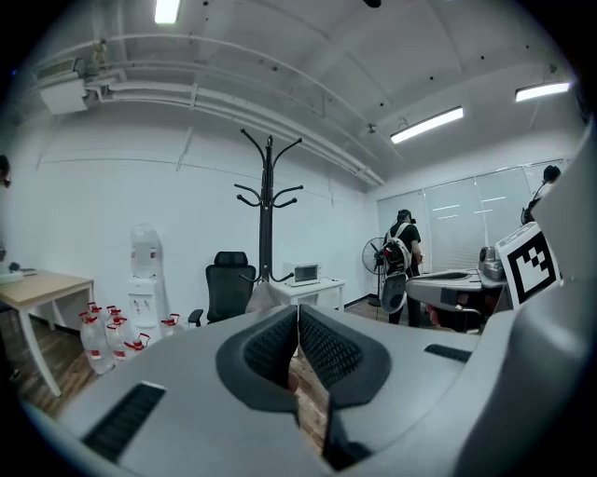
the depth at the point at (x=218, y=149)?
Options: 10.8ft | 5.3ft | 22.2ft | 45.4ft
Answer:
5.3ft
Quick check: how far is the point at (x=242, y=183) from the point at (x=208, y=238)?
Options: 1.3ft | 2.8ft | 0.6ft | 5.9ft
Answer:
2.8ft
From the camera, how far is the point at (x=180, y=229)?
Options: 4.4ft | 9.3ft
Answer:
4.4ft
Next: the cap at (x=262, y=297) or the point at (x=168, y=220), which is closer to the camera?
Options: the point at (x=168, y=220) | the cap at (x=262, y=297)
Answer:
the cap at (x=262, y=297)
